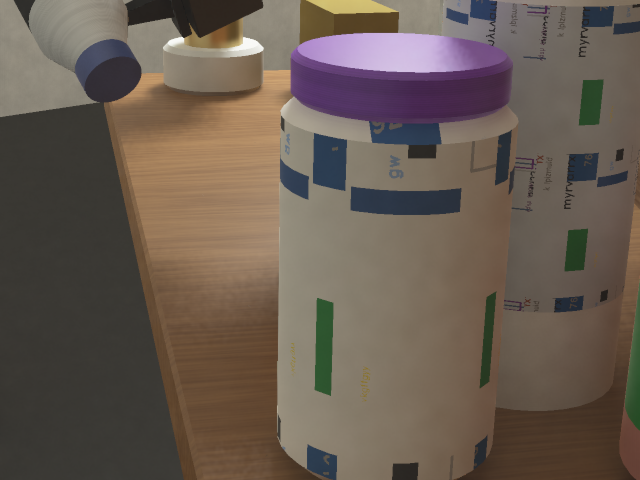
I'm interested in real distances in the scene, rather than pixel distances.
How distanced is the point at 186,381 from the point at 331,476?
0.320 ft

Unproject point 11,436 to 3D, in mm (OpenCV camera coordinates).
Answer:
(-519, 330, 1989)

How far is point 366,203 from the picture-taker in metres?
0.347

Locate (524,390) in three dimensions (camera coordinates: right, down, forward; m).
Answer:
(0.076, 0.056, 0.440)

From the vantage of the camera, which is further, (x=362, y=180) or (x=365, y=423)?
(x=365, y=423)

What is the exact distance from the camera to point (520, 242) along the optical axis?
0.421 metres

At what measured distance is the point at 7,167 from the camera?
3.481m

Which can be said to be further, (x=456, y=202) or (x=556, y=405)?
(x=556, y=405)

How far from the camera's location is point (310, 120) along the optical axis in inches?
13.91

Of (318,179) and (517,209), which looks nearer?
(318,179)

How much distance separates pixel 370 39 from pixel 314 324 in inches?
3.74

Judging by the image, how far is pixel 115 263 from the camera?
2761 millimetres

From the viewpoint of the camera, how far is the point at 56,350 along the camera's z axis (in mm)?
2309

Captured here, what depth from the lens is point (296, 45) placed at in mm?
4817

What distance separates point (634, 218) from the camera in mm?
660

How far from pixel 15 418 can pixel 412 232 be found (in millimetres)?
1815

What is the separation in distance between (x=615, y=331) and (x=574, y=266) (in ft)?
0.140
